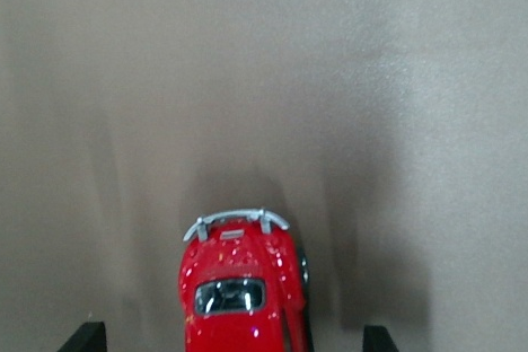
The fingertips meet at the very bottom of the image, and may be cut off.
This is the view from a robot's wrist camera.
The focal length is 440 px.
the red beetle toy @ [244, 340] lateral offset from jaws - Right: 3 millimeters
